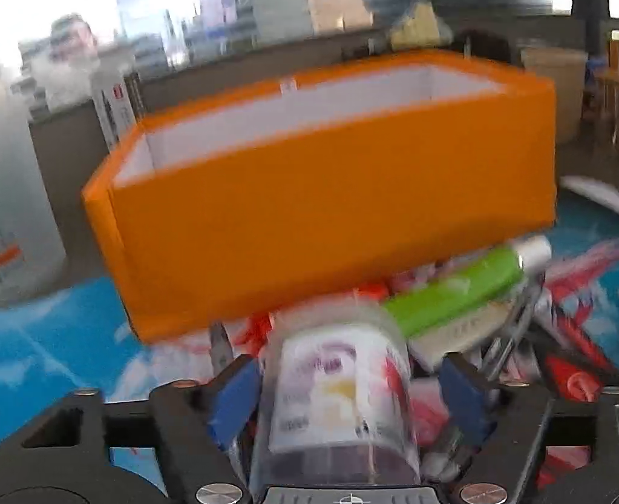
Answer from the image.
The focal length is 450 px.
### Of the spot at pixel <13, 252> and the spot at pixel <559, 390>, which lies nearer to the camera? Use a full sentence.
Of the spot at pixel <13, 252> and the spot at pixel <559, 390>, the shallower in depth is the spot at pixel <559, 390>.

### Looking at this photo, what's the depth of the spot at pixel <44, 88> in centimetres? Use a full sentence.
The spot at pixel <44, 88> has a depth from the camera of 50.5 centimeters.

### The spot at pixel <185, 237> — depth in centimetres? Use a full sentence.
The camera sees the spot at pixel <185, 237> at a depth of 23.9 centimeters.

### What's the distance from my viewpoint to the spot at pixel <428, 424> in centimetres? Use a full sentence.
The spot at pixel <428, 424> lies at roughly 18.3 centimeters from the camera.

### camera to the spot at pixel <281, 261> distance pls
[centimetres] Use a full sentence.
From the viewpoint of this photo, the spot at pixel <281, 261> is 25.4 centimeters away.

